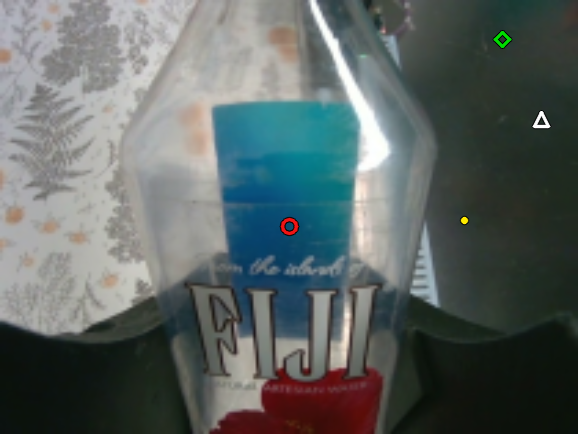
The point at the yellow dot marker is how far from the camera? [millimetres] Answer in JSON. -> {"result_mm": 409}
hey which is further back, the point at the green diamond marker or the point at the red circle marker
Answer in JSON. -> {"result": "point at the green diamond marker"}
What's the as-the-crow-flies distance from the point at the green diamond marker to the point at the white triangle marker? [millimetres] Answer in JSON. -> {"result_mm": 127}
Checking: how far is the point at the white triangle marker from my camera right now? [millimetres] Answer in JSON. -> {"result_mm": 451}
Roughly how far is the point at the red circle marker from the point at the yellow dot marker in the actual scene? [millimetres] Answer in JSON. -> {"result_mm": 411}
